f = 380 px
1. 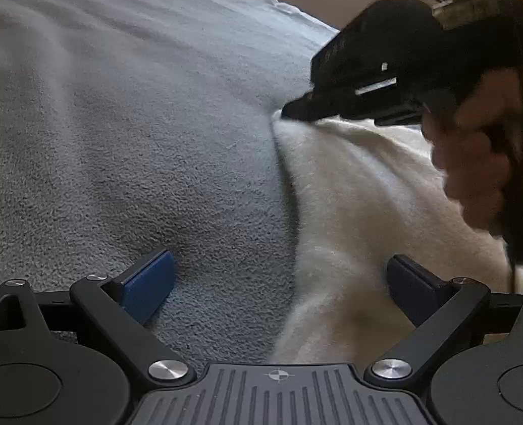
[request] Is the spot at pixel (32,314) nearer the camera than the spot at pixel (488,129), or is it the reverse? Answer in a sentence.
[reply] That's the spot at pixel (32,314).
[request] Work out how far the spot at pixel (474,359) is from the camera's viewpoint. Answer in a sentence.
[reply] It's roughly 0.065 m from the lens.
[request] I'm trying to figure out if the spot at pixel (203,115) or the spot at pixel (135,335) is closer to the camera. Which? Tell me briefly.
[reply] The spot at pixel (135,335), it seems.
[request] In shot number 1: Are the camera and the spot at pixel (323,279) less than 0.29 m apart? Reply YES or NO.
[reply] YES
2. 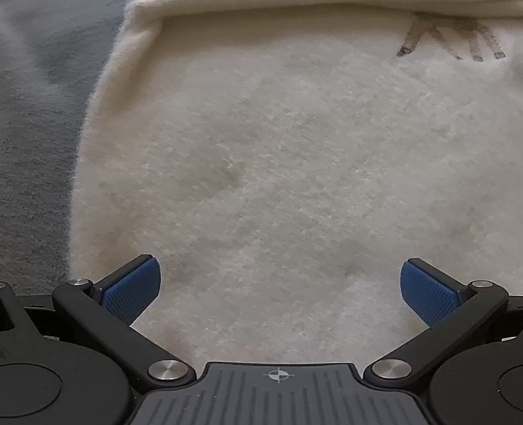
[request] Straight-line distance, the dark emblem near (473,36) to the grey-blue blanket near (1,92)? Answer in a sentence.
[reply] The distance is about 0.374 m.
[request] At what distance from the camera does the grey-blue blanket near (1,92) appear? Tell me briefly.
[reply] About 0.235 m from the camera.
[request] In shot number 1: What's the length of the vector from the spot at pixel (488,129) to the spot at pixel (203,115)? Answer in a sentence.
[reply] It comes to 0.178 m.
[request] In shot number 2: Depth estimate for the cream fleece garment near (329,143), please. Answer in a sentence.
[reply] It's 0.196 m away.
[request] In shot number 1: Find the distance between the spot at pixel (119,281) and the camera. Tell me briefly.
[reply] Around 0.106 m.
